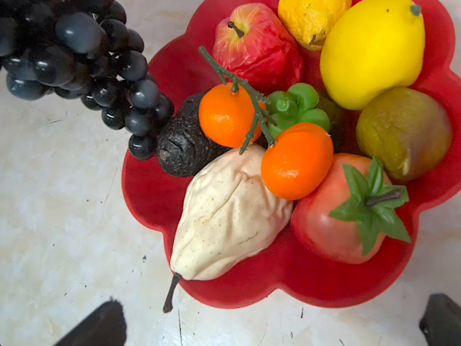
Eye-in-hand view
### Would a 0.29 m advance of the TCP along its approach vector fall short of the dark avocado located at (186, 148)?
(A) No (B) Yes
A

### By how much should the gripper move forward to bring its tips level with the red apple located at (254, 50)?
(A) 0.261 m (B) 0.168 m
B

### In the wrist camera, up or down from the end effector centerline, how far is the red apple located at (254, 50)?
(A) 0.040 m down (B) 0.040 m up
B

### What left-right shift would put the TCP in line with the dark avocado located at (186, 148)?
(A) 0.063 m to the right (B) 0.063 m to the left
B

